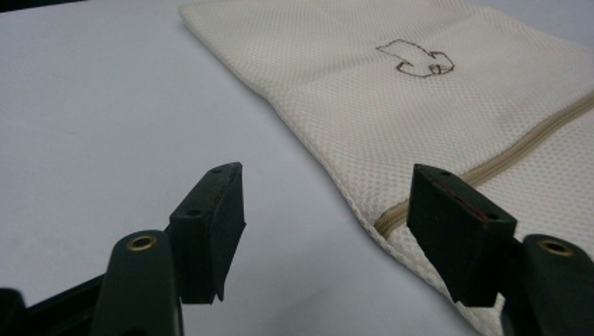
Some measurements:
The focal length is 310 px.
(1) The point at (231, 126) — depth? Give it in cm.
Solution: ~21.3cm
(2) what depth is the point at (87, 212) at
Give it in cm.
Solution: ~16.4cm
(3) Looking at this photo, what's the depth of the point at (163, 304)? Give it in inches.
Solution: ~2.0in
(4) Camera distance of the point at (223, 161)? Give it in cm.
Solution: ~19.2cm
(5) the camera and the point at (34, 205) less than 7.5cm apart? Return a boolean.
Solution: false
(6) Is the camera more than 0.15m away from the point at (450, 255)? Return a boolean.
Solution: false
